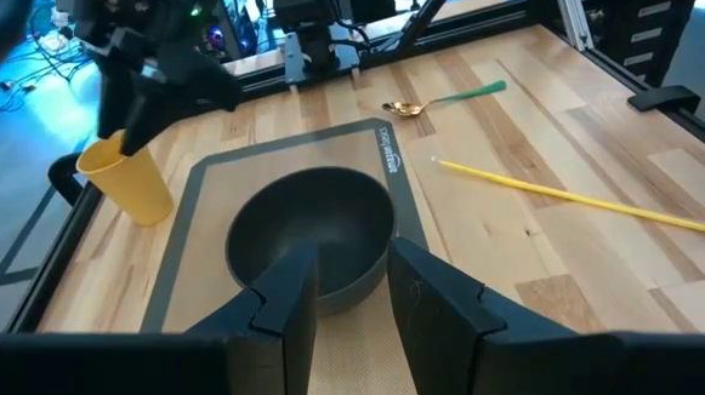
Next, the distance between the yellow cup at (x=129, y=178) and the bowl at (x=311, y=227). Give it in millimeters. It comes to 229mm.
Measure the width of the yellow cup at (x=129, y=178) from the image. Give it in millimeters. I'd put it at 70mm.
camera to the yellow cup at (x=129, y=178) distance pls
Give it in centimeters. Somewhere near 46.2cm.
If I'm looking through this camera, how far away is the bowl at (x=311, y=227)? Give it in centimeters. About 40.7cm.
